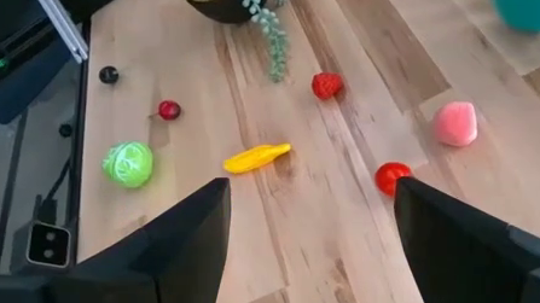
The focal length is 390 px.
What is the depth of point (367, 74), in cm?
35.0
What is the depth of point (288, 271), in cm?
29.9
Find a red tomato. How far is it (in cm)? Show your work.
Position in the image: (387, 174)
Edges: (381, 189), (401, 163)
Size in the image = √((401 − 381)² + (189 − 163)²) = 33 px
True size ≈ 2.3 cm
Distance = focal length × true size / size in the image = 390 × 2.3 / 33 = 27.2 cm
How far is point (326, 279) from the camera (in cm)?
28.4
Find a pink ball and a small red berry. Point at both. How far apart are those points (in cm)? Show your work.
Pink ball: at (457, 115), depth ≈ 26.7 cm
Small red berry: at (327, 81), depth ≈ 34.6 cm
Difference across the image ≈ 8.5 cm
Depth difference = 34.6 − 26.7 = 7.9 cm
Straight-line distance = √(difference across the image² + depth difference²) = √(8.5² + 7.9²) = 11.6 cm
